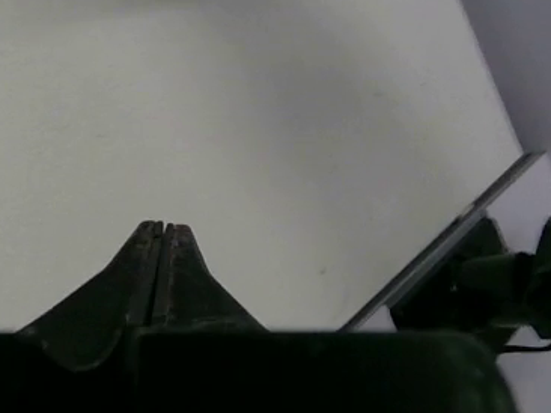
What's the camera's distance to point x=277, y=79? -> 45.9 cm
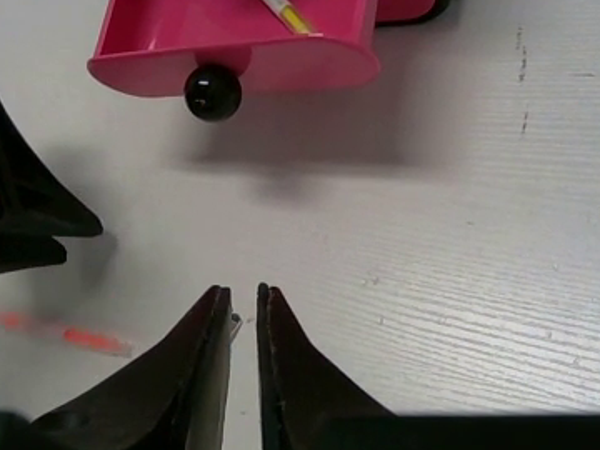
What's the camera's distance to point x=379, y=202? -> 37.1 cm
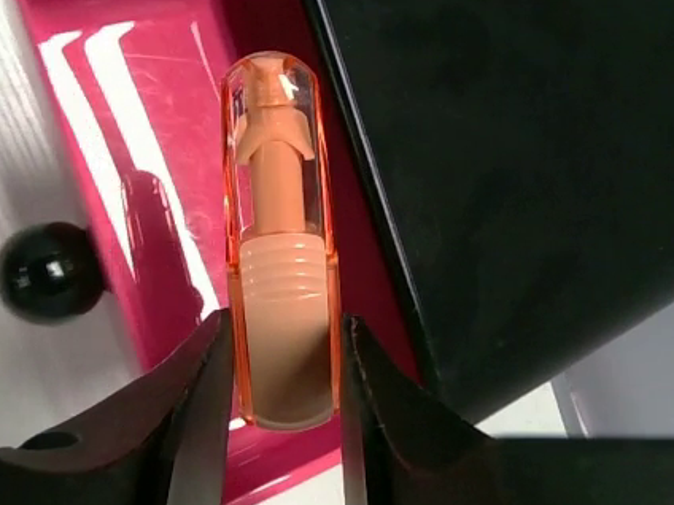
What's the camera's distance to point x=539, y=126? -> 21.3 cm
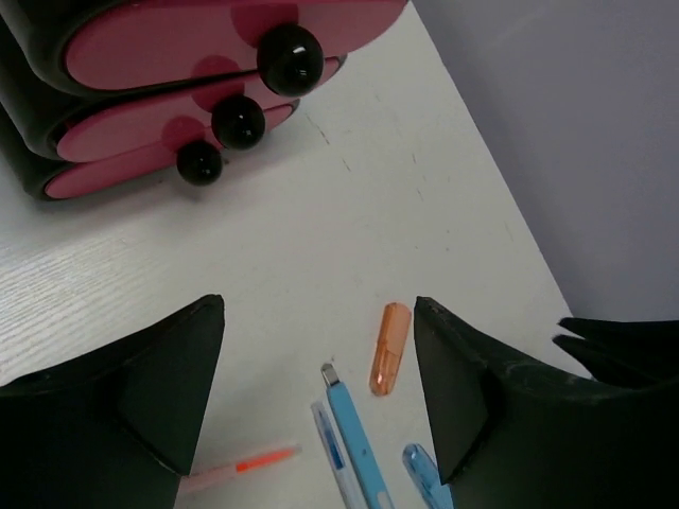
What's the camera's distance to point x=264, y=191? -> 34.6 cm
